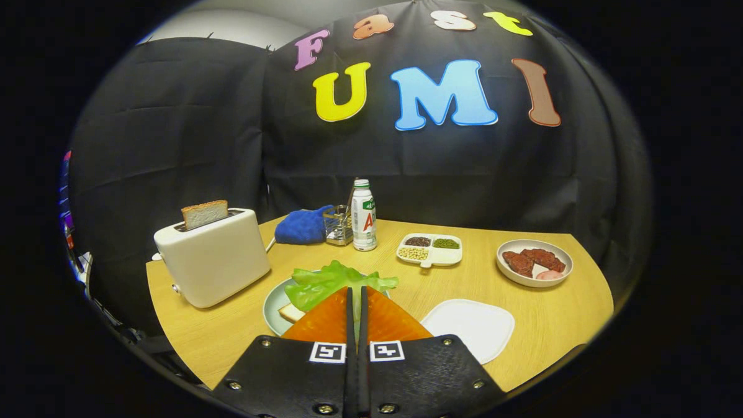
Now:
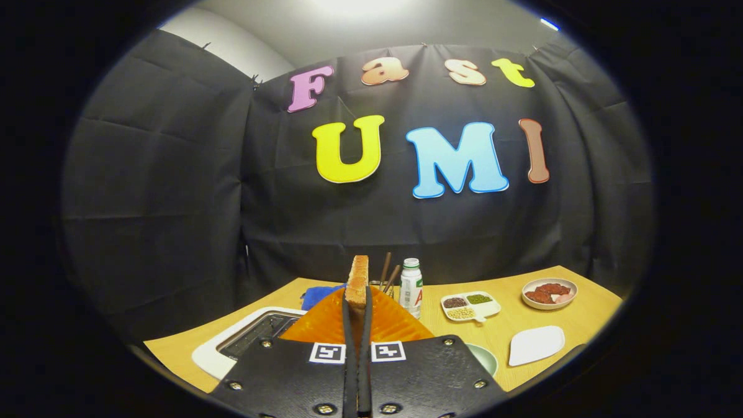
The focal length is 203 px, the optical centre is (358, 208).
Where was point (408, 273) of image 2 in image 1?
[357, 193]
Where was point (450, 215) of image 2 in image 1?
[433, 147]
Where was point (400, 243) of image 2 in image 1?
[383, 174]
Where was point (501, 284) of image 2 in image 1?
[484, 236]
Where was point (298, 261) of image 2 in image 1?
[303, 195]
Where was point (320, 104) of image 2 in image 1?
[320, 60]
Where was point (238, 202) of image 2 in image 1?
[259, 148]
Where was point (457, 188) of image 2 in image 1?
[439, 120]
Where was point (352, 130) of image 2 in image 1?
[344, 76]
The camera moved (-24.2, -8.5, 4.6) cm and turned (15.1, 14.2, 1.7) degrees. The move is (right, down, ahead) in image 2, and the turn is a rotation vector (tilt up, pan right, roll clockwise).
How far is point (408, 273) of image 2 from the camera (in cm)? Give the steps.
Same point in image 1: (357, 193)
Lens distortion: too large to triangulate
Estimated depth ≈ 43.2 cm
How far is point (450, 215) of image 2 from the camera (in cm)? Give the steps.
Same point in image 1: (433, 147)
Lens distortion: too large to triangulate
Estimated depth ≈ 65.2 cm
